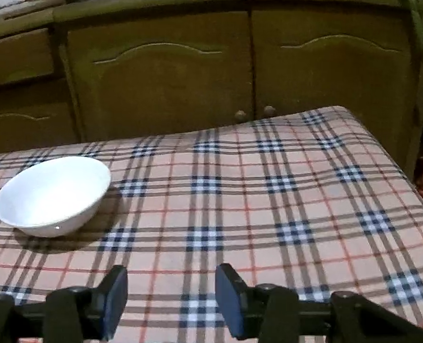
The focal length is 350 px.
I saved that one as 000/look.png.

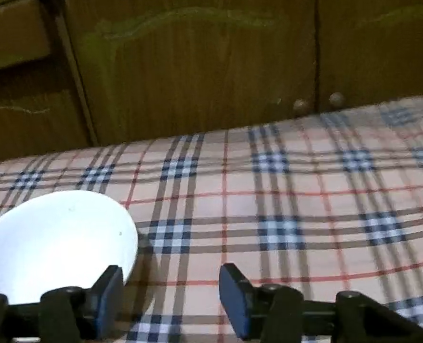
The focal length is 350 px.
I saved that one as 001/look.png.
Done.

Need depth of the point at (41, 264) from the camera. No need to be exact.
About 28 cm.
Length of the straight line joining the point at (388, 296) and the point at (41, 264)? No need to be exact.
Around 30 cm.
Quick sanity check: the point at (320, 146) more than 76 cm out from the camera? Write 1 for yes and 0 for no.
0
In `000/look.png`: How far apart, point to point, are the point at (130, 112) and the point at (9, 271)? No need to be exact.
About 45 cm apart.
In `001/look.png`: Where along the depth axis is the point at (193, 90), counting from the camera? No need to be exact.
It's about 54 cm away.
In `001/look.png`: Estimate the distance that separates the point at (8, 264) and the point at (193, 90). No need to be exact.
About 37 cm, straight-line.
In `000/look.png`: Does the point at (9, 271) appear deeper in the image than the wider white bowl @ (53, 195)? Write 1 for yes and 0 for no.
0
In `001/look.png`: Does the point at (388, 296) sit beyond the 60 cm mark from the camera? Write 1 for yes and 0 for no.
0
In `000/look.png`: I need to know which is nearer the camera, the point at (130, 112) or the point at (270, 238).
The point at (270, 238), by the look of it.
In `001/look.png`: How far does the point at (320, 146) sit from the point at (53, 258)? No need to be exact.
I'd say 32 cm.
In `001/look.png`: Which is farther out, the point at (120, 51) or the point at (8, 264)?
Farther: the point at (120, 51)
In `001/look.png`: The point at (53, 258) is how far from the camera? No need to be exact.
Around 29 cm.
